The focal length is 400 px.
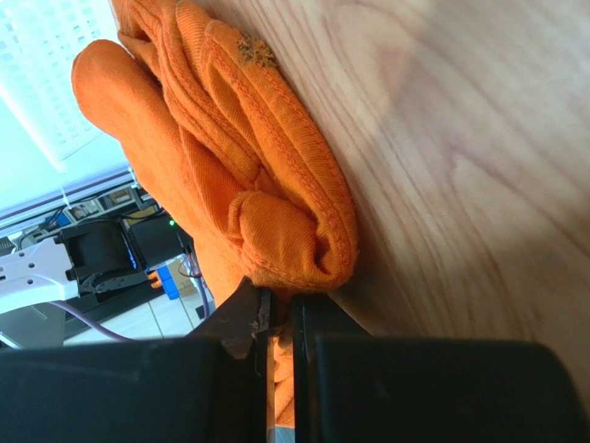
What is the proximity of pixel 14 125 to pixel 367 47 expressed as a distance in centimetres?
73.9

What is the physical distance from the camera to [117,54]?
161 millimetres

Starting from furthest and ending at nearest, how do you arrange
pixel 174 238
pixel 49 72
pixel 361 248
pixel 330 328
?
pixel 174 238
pixel 49 72
pixel 361 248
pixel 330 328

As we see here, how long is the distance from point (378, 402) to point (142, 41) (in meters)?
0.17

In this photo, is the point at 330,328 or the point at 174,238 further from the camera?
the point at 174,238

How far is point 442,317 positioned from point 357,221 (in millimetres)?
31

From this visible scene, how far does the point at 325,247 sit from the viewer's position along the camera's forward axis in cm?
9.9

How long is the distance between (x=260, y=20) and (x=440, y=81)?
0.204 ft

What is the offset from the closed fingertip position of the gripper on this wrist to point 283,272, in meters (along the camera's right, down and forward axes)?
(0.000, -0.004, -0.050)

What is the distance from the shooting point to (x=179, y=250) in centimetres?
51.4

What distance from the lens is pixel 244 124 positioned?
11.2 cm

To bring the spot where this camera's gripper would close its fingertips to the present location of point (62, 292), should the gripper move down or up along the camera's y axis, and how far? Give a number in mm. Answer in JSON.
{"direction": "down", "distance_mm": 64}

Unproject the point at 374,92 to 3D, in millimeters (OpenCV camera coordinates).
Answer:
(15, -24, 74)

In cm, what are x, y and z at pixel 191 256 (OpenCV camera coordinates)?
(-14.0, 4.8, 53.5)

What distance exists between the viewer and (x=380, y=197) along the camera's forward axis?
0.09 meters

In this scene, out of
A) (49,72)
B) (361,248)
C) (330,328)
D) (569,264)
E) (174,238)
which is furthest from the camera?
(174,238)

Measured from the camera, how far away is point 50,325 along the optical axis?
0.90 meters

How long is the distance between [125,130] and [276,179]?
0.320 feet

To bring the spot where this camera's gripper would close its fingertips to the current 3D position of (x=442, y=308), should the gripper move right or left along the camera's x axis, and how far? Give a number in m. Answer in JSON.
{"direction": "right", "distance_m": 0.034}

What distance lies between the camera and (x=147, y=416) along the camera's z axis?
0.03 meters

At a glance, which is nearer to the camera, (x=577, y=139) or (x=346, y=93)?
(x=577, y=139)

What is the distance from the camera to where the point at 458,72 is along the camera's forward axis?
2.20 inches

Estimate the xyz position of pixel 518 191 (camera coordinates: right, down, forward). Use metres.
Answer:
(0.031, -0.004, 0.055)

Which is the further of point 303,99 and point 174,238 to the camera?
point 174,238

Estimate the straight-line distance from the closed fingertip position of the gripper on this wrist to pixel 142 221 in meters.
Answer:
0.41

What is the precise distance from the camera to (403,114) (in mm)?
70

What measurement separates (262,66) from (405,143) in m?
0.05
